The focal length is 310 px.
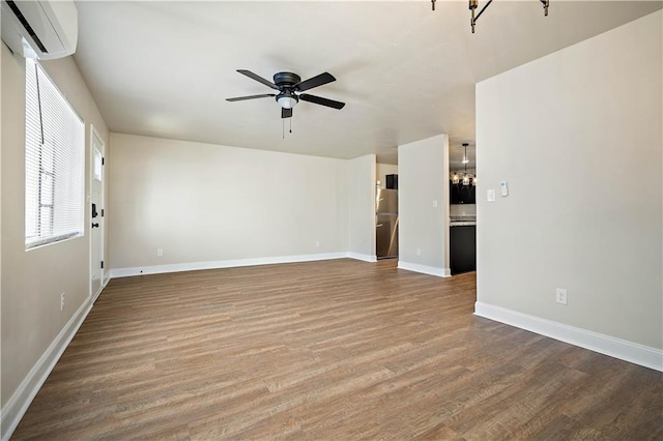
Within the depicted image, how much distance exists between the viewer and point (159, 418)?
1.55 metres

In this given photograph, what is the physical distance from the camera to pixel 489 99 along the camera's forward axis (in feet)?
9.92

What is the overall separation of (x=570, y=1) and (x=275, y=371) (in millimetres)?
3024

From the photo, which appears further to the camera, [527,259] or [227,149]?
[227,149]

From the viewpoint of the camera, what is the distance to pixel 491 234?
10.0ft

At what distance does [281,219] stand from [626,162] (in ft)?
17.7

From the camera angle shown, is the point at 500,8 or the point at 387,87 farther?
the point at 387,87

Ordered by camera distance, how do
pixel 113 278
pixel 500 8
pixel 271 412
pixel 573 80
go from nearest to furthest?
1. pixel 271 412
2. pixel 500 8
3. pixel 573 80
4. pixel 113 278

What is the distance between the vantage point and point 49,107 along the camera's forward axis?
7.21ft

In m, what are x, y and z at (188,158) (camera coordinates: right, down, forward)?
(-2.61, -1.12, 5.61)

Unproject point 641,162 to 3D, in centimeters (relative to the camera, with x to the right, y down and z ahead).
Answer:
(214, -40, 213)

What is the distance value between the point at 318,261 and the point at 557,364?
5.01 m

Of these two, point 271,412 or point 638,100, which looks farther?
point 638,100

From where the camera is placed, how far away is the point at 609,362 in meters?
2.15

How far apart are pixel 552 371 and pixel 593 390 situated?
239 mm

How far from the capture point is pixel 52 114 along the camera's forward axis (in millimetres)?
2268

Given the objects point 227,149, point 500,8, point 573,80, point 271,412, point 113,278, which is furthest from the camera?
point 227,149

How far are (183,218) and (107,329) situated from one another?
3.08 meters

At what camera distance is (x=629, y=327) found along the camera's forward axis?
7.16 ft

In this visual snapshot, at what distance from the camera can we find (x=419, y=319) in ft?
9.95

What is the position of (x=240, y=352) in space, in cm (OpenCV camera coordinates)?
(-68, 100, 232)

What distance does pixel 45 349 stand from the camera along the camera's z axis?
6.58 ft

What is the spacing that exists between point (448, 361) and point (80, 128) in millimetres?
3913
